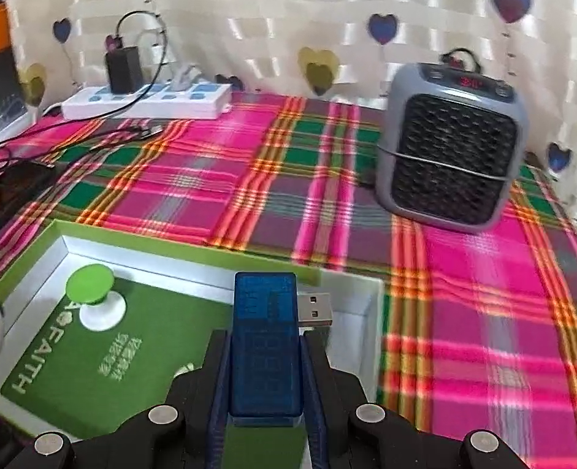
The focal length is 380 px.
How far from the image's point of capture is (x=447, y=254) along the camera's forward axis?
0.287 metres

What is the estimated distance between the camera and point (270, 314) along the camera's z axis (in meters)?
0.119

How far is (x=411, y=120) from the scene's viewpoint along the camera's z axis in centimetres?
26.1

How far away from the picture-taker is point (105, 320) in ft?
0.718

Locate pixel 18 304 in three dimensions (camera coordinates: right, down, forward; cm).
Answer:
(-19.0, 4.9, 21.4)

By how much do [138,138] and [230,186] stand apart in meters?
0.161

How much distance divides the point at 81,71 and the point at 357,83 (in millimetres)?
472

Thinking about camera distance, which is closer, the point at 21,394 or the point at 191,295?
the point at 21,394

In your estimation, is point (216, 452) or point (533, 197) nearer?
point (216, 452)

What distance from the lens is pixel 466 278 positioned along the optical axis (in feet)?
0.874

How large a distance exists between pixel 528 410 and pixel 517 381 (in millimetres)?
22

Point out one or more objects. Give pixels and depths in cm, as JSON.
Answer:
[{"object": "grey heater", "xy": [451, 155], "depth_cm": 26.5}]

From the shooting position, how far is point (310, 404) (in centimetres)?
8.6

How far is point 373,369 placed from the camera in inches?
6.88

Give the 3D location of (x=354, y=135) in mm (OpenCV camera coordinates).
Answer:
(81, -121, 445)

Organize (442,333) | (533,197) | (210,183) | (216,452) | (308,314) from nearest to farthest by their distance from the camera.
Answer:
(216,452), (308,314), (442,333), (210,183), (533,197)

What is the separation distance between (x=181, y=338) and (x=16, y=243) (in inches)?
7.73

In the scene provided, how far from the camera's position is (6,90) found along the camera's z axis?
0.454 meters
